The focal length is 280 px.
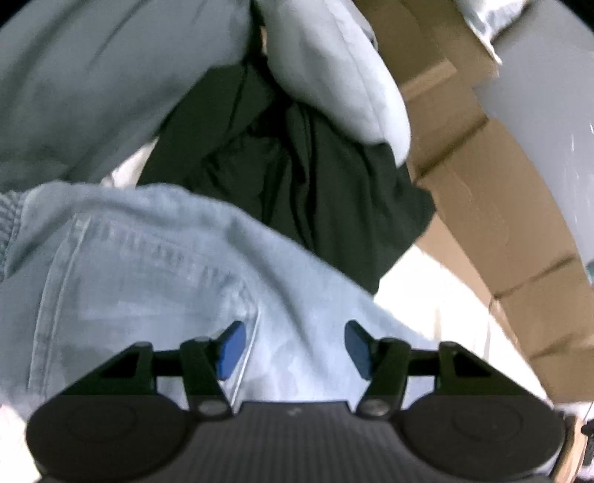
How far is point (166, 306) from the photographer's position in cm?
17.7

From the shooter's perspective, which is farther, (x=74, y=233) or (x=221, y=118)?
(x=221, y=118)

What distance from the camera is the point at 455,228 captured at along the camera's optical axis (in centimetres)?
46.6

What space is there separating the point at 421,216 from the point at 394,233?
0.145 ft

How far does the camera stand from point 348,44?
0.174 metres

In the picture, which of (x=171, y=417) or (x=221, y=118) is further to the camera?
(x=221, y=118)

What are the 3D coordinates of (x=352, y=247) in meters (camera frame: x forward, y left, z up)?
(0.234, -0.045, 0.011)

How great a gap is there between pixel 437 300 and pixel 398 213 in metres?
0.159

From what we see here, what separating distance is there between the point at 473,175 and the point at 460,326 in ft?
0.851

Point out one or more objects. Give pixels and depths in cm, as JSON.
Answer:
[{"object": "grey pillow", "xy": [334, 67], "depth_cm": 18.5}, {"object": "black garment", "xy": [297, 164], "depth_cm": 21.4}, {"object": "jeans", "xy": [156, 268], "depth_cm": 17.3}]

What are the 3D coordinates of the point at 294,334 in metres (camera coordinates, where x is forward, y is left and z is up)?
(0.212, 0.004, -0.058)

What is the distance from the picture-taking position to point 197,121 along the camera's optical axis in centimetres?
19.1

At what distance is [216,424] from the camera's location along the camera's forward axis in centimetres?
5.2

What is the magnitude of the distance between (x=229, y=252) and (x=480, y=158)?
432 millimetres

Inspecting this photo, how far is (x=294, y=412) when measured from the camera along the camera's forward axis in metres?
0.058

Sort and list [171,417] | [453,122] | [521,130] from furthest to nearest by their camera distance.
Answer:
[453,122] > [521,130] > [171,417]

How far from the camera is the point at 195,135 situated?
190 millimetres

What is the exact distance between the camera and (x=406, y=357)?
84mm
